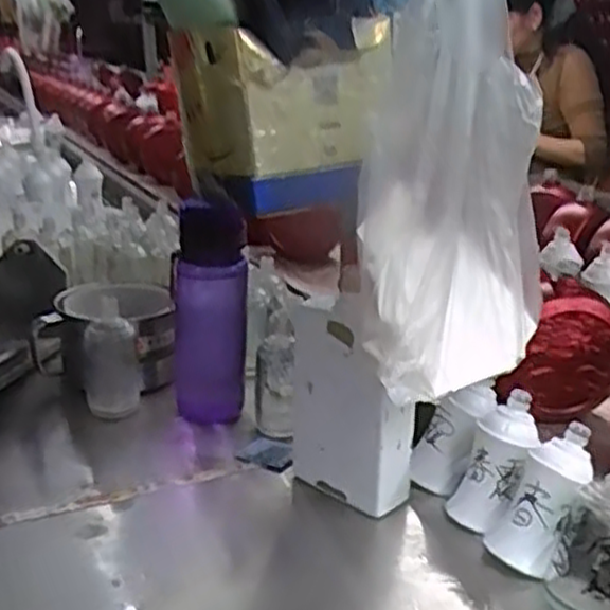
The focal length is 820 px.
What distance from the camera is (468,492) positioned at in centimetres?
69.6

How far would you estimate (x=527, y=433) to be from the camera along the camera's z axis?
676 mm

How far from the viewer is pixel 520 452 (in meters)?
0.67

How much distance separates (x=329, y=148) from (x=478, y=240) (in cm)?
14.9

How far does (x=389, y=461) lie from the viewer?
696mm

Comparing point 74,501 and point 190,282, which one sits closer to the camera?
point 74,501

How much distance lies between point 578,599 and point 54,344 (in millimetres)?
647

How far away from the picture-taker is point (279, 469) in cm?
79.8

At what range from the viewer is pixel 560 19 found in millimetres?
2164

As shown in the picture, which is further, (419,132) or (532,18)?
(532,18)

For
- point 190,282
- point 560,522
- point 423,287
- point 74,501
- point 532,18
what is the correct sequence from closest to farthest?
point 423,287 < point 560,522 < point 74,501 < point 190,282 < point 532,18

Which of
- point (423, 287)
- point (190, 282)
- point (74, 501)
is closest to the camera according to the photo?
point (423, 287)

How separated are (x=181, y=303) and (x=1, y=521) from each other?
27.9cm

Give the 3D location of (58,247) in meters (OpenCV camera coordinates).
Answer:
(-0.334, -0.078, 1.146)

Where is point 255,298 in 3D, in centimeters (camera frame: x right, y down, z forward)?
(-5.7, -0.8, 96.3)

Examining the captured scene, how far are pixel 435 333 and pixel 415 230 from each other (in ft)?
0.24

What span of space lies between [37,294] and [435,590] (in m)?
0.68

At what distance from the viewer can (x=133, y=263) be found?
1.15 meters

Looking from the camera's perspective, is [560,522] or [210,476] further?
[210,476]

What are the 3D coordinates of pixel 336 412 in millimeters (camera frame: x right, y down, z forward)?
(28, 95, 731)

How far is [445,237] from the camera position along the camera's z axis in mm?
547

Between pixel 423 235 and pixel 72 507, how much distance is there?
0.38 meters

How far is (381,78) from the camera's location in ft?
2.08
